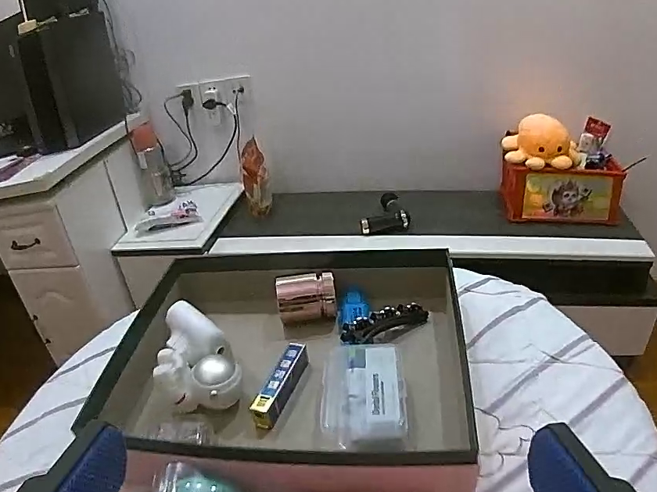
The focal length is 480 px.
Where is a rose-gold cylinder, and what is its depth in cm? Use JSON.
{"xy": [304, 296], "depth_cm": 44.0}
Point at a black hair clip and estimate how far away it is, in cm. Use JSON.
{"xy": [413, 314], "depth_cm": 43.6}
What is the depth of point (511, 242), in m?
1.13
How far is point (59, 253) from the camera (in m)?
1.12
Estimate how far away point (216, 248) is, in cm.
125.4
